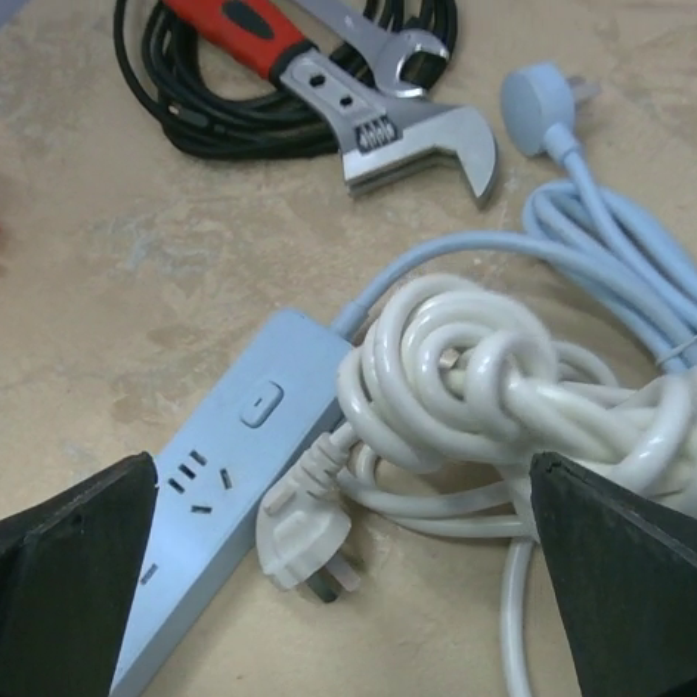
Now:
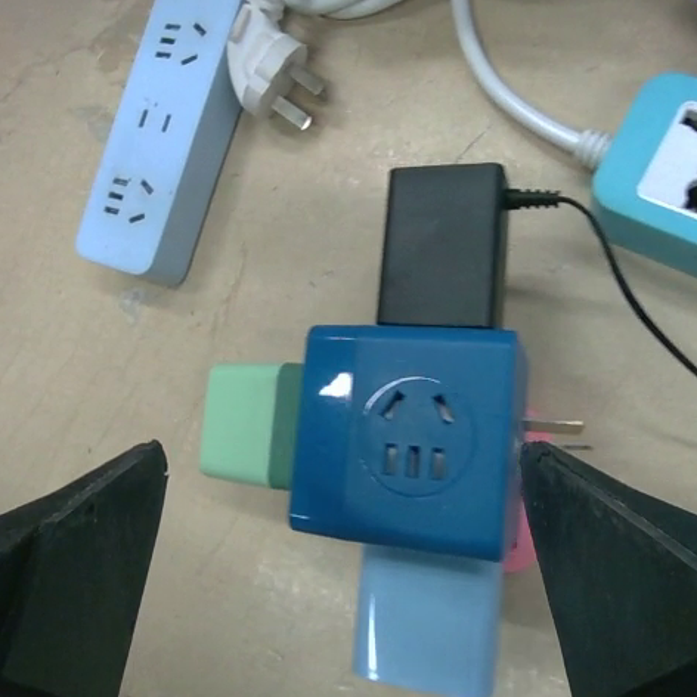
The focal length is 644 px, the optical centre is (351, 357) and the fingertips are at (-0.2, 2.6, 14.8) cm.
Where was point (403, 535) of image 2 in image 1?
out of view
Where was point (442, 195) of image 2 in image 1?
out of view
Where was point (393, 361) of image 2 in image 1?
out of view
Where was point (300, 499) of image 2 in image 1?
out of view
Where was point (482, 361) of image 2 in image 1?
out of view
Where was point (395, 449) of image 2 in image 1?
out of view
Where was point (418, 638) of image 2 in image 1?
out of view
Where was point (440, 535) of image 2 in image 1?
out of view
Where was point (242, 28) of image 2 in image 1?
[282, 505]
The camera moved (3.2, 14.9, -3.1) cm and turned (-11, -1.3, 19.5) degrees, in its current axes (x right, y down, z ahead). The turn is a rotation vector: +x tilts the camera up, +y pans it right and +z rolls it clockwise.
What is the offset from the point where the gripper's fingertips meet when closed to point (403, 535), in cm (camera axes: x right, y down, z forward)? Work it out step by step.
Match in image 1: out of view, so can't triangulate
Estimated depth ≈ 16.3 cm
Right of the camera = (x - centre x) * depth / focal length = (403 - 351) * 16.3 / 644 = 1.3 cm
Down from the camera = (y - centre y) * depth / focal length = (535 - 357) * 16.3 / 644 = 4.5 cm
From the fingertips = (right, down, depth) - fingertips = (1.3, 4.5, 16.3) - (-0.2, 2.6, 14.8) = (1.5, 1.9, 1.5) cm
If I closed now, would that point be between the fingertips? no
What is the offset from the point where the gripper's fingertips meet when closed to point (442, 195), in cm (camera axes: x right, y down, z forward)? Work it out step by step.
Match in image 1: out of view, so can't triangulate
Estimated depth ≈ 18.5 cm
Right of the camera = (x - centre x) * depth / focal length = (442 - 351) * 18.5 / 644 = 2.6 cm
Down from the camera = (y - centre y) * depth / focal length = (195 - 357) * 18.5 / 644 = -4.7 cm
From the fingertips = (right, down, depth) - fingertips = (2.6, -4.7, 18.5) - (-0.2, 2.6, 14.8) = (2.8, -7.3, 3.7) cm
If I closed now, would that point be between the fingertips? no
